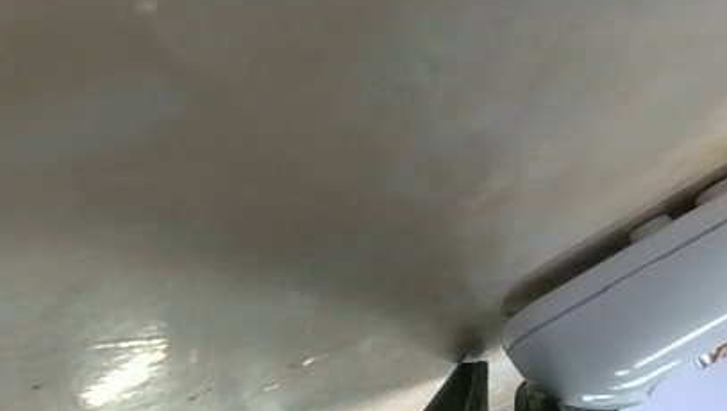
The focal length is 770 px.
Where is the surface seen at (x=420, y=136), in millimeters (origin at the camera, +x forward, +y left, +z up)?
(55, -4, 5)

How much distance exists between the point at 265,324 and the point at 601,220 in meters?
0.047

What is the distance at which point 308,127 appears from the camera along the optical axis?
4.6cm

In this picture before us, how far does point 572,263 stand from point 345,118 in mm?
77

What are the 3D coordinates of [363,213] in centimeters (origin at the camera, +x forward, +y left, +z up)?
(6.3, 0.0, -0.1)

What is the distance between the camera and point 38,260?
4.6 centimetres

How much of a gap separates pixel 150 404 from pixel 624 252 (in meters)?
0.064

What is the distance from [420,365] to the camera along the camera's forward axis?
5.38 inches

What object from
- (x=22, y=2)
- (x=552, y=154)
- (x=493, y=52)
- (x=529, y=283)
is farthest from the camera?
(x=529, y=283)

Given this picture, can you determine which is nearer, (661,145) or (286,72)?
(286,72)

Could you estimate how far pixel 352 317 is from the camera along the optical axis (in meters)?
0.090

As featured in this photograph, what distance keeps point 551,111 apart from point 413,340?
0.062 meters

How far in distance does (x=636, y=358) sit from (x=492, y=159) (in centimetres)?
5.6

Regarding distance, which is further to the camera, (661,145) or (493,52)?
(661,145)

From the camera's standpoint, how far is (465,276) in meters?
0.096

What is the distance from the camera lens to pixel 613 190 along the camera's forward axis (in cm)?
8.8

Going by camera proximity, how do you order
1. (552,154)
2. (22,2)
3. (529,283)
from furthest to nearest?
1. (529,283)
2. (552,154)
3. (22,2)

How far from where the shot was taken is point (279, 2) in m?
0.034

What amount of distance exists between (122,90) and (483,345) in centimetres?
12.1

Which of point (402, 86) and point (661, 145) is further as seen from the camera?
point (661, 145)

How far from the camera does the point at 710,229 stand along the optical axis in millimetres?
99

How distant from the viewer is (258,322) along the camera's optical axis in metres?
0.077

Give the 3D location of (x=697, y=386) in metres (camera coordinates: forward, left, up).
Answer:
(0.690, -0.320, -0.173)
